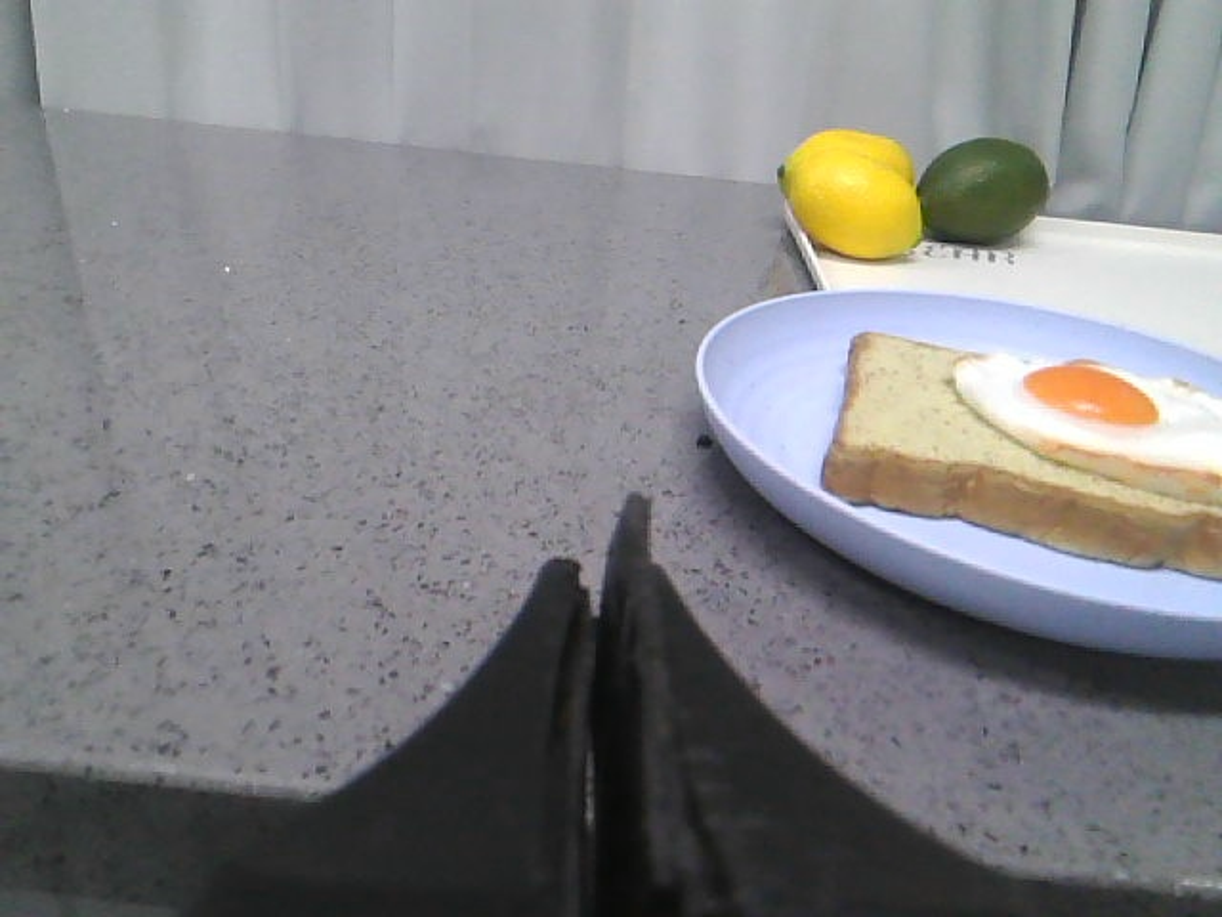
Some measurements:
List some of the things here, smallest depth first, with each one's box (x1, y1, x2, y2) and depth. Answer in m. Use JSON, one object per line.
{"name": "fried egg", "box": [955, 353, 1222, 504], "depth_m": 0.292}
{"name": "toast slice", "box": [823, 332, 1222, 579], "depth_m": 0.294}
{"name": "light blue plate", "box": [697, 290, 1222, 659], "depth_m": 0.365}
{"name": "yellow lemon", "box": [787, 149, 922, 260], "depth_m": 0.539}
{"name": "white cutting board", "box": [785, 208, 1222, 357], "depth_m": 0.573}
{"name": "green avocado", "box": [916, 138, 1050, 245], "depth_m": 0.589}
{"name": "yellow lemon", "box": [777, 128, 915, 195], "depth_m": 0.590}

